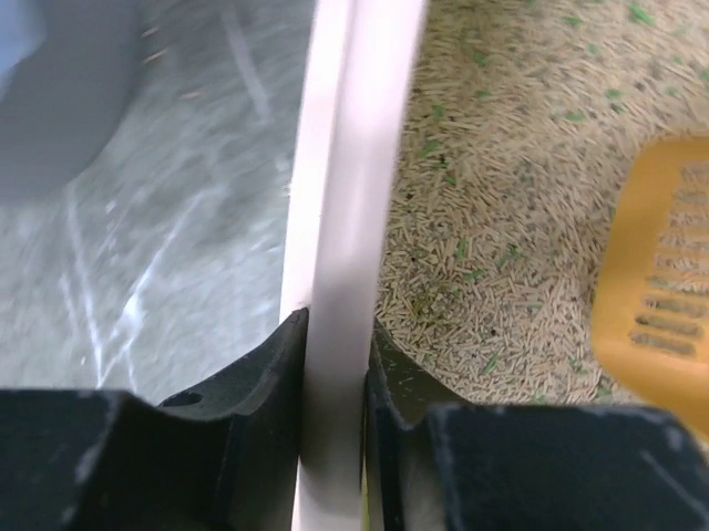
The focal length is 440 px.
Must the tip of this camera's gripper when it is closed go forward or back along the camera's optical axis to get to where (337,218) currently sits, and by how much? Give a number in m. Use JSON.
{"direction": "back", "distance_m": 0.067}

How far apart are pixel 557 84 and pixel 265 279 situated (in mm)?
172

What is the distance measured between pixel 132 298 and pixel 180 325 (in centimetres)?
3.2

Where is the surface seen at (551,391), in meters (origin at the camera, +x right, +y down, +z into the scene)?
(0.101, 0.062, 0.219)

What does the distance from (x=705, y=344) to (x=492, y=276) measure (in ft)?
0.28

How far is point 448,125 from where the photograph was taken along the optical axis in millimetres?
201

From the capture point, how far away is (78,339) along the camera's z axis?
25.6 centimetres

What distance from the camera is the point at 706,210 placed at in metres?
0.15

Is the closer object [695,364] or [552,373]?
[695,364]

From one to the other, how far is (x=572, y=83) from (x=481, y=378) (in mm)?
146

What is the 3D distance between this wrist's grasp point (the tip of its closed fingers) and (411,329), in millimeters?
78

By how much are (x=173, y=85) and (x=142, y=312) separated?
12.7 cm

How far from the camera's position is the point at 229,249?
23.8cm

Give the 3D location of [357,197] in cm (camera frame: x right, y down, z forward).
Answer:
(0.1, -1.3, 8.1)

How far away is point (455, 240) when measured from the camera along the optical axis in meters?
0.21

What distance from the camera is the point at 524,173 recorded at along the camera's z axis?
7.89 inches

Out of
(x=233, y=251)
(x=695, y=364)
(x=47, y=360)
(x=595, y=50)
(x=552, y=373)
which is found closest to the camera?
(x=695, y=364)

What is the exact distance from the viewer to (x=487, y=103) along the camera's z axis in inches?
7.78

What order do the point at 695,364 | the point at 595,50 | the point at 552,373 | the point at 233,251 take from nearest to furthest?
the point at 695,364, the point at 595,50, the point at 552,373, the point at 233,251

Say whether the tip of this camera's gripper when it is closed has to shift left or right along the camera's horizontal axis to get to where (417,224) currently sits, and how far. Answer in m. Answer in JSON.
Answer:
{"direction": "right", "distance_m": 0.036}

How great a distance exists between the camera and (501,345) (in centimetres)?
21.6

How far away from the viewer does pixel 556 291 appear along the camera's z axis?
0.21 meters

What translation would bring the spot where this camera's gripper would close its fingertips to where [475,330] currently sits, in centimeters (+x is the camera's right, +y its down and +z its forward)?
(6.7, 1.3, 6.6)

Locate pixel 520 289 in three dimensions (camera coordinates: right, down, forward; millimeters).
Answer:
(81, 10, 211)

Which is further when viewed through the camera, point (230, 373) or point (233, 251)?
point (233, 251)

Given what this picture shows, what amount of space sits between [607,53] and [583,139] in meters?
0.04

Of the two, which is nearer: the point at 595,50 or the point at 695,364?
the point at 695,364
